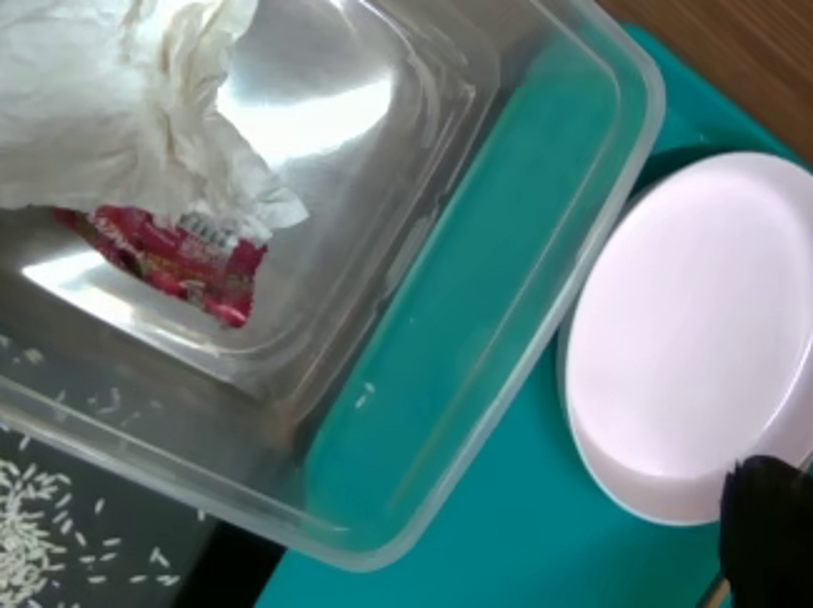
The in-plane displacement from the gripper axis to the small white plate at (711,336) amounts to 19.1 cm right and 17.4 cm down.
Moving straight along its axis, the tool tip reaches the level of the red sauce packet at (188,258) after 16.7 cm.
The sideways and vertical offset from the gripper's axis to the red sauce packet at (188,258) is 5.1 cm left and 6.7 cm down.
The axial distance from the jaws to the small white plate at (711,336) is 27.3 cm.
